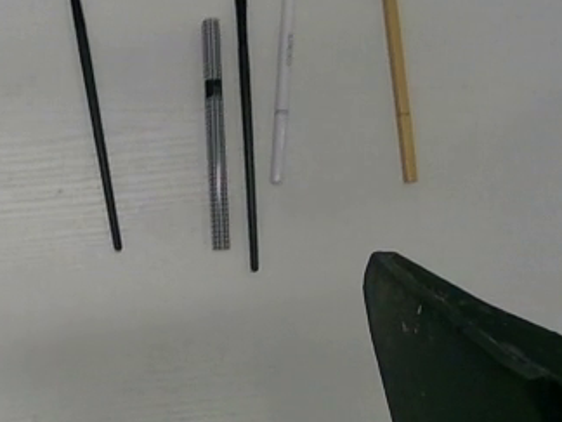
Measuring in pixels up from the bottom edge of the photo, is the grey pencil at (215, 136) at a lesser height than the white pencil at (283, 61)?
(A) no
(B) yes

B

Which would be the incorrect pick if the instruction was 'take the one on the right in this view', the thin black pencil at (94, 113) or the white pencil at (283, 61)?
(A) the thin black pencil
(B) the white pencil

A

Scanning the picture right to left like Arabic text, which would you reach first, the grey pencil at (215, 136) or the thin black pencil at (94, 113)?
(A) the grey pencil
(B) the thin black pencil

A

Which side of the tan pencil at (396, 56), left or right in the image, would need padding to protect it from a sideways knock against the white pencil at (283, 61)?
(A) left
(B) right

A

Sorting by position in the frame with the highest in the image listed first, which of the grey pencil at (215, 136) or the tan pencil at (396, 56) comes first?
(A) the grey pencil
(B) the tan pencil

B

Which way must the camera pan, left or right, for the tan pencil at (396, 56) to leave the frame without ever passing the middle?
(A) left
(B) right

A

